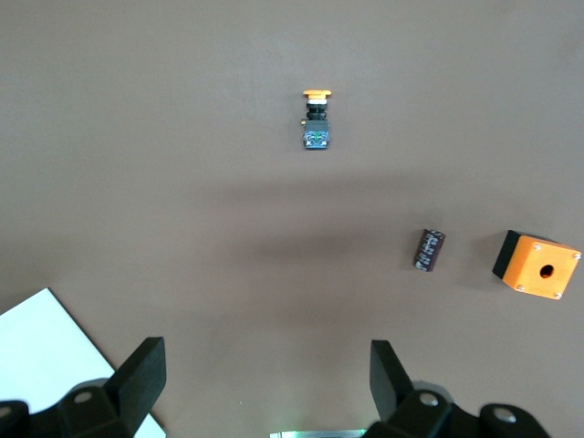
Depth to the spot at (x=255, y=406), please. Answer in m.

0.653

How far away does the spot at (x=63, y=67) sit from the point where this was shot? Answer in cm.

50.1

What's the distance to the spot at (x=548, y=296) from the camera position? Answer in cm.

51.9

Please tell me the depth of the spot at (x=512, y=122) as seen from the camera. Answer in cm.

51.1

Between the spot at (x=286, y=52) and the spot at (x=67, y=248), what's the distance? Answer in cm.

46.5

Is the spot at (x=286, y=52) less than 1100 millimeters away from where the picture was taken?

yes

